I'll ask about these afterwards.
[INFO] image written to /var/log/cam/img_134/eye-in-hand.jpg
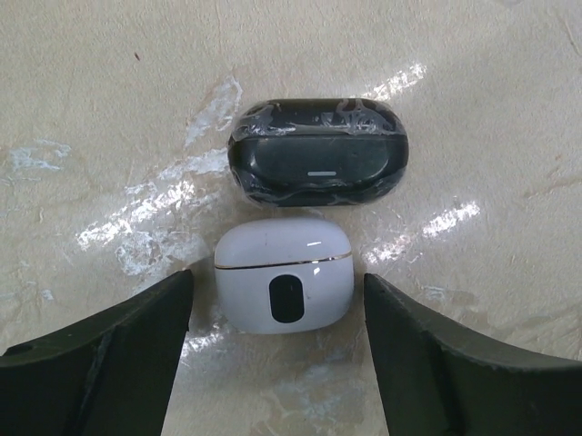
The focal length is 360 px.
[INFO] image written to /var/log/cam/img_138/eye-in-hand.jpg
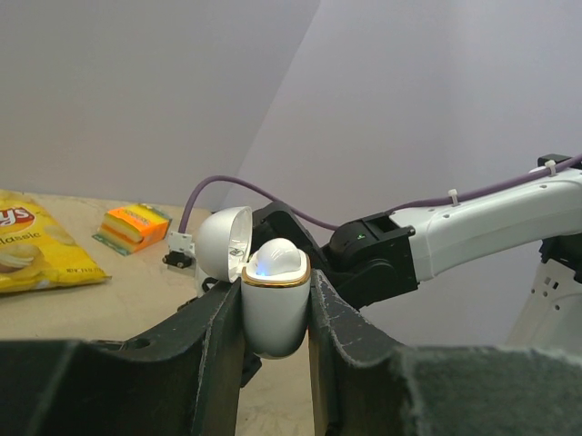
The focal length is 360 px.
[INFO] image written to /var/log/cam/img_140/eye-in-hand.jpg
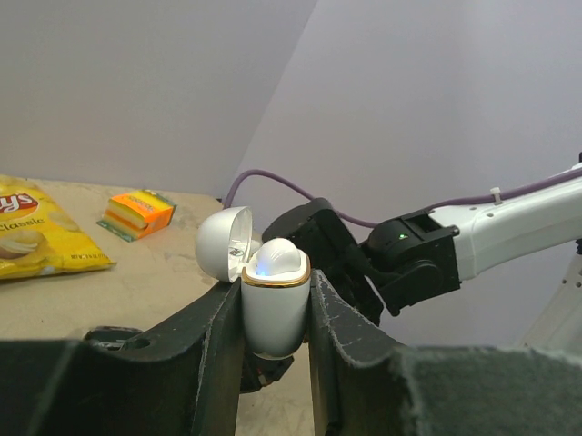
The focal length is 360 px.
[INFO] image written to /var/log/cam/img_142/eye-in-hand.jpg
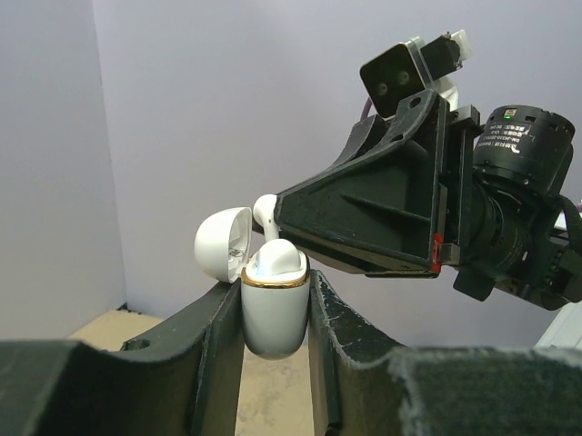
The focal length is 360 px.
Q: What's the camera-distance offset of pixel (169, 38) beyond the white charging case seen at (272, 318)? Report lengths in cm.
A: 55.6 cm
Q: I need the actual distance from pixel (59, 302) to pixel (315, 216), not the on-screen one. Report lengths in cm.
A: 74.6 cm
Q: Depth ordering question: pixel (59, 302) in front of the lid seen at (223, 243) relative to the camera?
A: no
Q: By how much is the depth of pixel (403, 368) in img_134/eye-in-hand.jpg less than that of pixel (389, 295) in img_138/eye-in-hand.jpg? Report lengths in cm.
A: 21.3 cm
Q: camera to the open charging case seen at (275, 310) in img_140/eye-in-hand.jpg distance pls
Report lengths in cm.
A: 10.7 cm
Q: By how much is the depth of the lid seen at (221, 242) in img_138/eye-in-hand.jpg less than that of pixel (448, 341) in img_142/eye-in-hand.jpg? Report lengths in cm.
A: 57.6 cm
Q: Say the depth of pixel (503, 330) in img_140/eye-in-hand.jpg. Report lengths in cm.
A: 68.1 cm
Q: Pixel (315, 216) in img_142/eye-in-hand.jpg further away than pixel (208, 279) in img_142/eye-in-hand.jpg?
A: no
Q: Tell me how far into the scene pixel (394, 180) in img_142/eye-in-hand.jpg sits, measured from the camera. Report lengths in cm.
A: 18.0 cm
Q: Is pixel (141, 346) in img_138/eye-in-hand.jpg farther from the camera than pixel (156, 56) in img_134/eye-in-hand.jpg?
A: no
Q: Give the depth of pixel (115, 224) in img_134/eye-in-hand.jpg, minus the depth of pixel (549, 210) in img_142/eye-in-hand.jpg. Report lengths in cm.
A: -11.0 cm
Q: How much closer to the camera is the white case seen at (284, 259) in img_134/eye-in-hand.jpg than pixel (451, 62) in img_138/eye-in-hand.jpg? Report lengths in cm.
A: 60.8 cm
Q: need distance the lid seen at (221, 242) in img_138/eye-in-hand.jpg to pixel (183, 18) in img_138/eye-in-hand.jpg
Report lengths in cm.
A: 70.5 cm
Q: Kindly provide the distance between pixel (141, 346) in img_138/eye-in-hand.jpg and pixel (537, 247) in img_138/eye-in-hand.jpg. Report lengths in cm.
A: 75.8 cm
